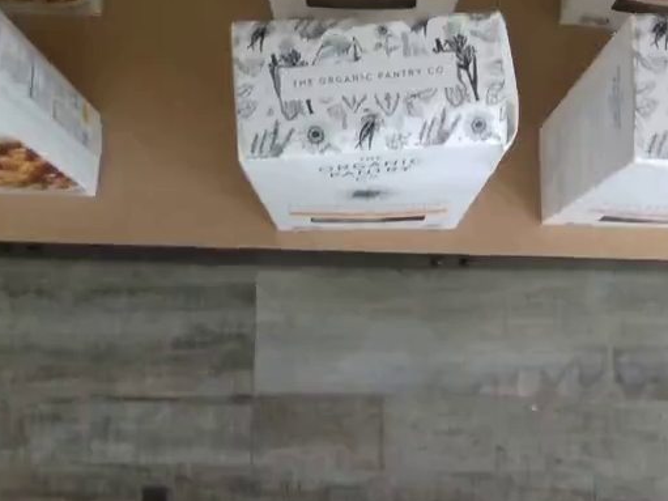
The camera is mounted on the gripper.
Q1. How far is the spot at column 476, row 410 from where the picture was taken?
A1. The distance between the lens and the spot at column 476, row 410 is 575 millimeters.

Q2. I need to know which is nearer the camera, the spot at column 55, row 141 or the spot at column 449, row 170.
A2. Out of the spot at column 55, row 141 and the spot at column 449, row 170, closest to the camera is the spot at column 449, row 170.

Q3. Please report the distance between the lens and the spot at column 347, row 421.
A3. The estimated depth of the spot at column 347, row 421 from the camera is 577 millimeters.

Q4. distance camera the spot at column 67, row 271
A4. The z-distance from the camera to the spot at column 67, row 271 is 604 millimeters.

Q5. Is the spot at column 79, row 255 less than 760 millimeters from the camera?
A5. yes

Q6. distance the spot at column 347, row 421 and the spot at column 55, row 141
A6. The real-world distance between the spot at column 347, row 421 and the spot at column 55, row 141 is approximately 281 millimeters.

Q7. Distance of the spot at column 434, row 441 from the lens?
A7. From the lens, the spot at column 434, row 441 is about 572 millimeters away.

